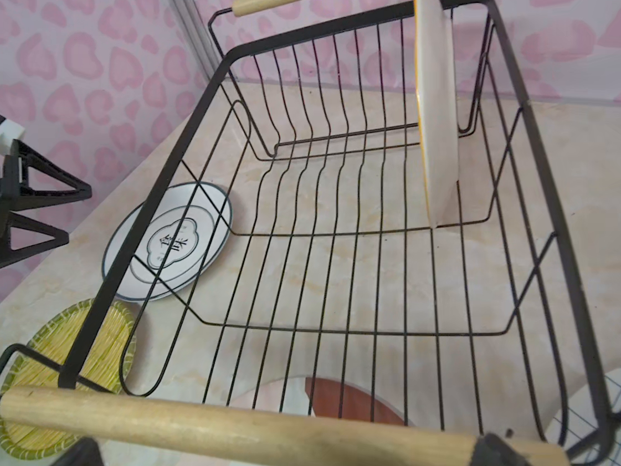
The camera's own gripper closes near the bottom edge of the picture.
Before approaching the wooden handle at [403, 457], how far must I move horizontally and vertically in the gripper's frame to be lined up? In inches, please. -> 1.6 to the right and 1.0 down
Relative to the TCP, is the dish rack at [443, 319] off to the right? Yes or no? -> yes
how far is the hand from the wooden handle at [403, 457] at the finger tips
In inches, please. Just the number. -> 2.0
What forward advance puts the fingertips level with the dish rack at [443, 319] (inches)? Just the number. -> 8.7
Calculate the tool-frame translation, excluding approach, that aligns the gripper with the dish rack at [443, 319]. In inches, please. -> 6.1 to the right and 5.0 down
